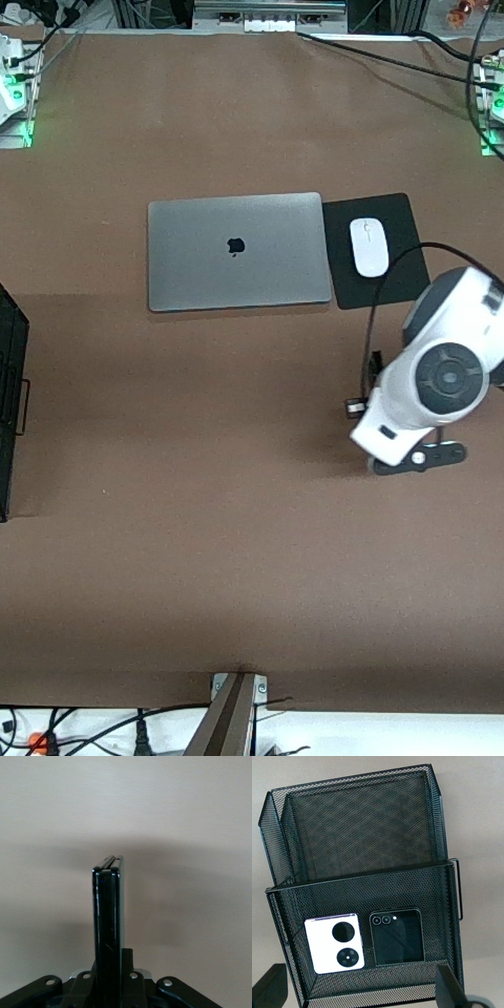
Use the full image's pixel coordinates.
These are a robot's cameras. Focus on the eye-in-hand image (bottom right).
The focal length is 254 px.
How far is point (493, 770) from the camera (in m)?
0.430
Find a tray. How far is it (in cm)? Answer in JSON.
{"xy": [367, 1003], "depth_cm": 37.9}
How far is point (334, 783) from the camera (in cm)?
42.8
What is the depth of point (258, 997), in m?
0.115
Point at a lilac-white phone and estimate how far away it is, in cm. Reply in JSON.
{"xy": [334, 943], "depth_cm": 35.5}
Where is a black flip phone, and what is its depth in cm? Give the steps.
Pixel: (396, 938)
Endpoints: (372, 939), (422, 935)
Span in the image = √((422 − 372)² + (939 − 935)²) = 50 px
Physical span ≈ 6.9 cm
Depth = focal length × physical span ÷ span in the image = 254 × 6.9 ÷ 50 = 35.1 cm
